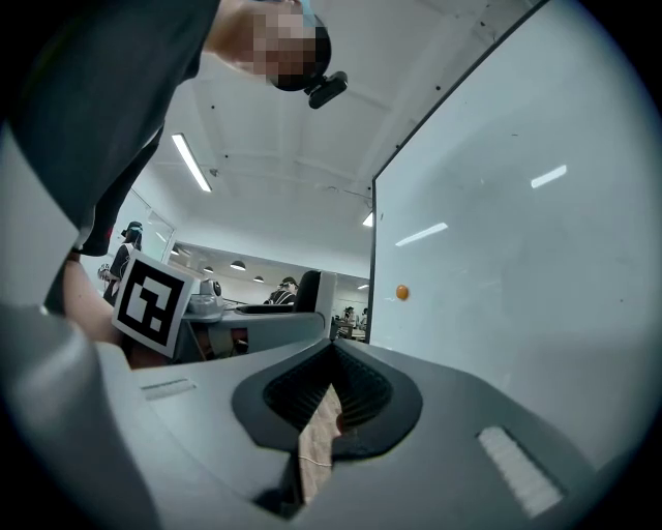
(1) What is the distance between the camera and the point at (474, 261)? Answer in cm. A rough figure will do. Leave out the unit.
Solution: 18
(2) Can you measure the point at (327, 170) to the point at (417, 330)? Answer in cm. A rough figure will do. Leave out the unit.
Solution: 317
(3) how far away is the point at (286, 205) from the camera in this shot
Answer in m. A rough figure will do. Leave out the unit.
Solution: 3.86
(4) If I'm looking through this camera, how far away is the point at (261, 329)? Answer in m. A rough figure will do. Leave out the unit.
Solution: 0.13
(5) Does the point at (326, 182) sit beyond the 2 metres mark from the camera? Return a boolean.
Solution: true
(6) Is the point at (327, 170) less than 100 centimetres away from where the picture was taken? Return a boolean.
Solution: false
